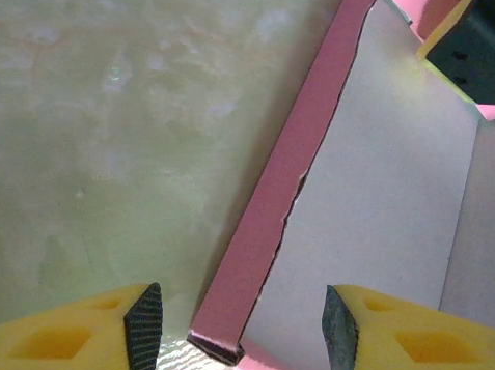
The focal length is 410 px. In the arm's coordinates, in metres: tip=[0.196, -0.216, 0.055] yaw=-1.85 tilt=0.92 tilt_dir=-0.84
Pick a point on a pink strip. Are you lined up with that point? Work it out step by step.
Pink strip: at (220, 320)
Going straight down, the gripper lands at: (166, 269)
Offset right in the picture ≈ 0.015 m
Offset up in the picture ≈ -0.016 m
Picture right, in the arm's axes = (cos(yaw), sin(yaw)) = (cos(-1.85), sin(-1.85)) = (-0.276, -0.961)
Picture up, in the arm's axes = (-sin(yaw), cos(yaw)) = (0.961, -0.276)
Move = offset right · picture right + offset up · picture up = 0.015 · (-0.276, -0.961) + (-0.016) · (0.961, -0.276) = (-0.020, -0.010) m
Goal = tip + move = (0.196, -0.216) + (-0.020, -0.010) = (0.176, -0.226) m
Distance to move = √((-0.020)² + (-0.010)²) = 0.022 m
Lined up (within 0.02 m)? 0.022 ≥ 0.02, so no
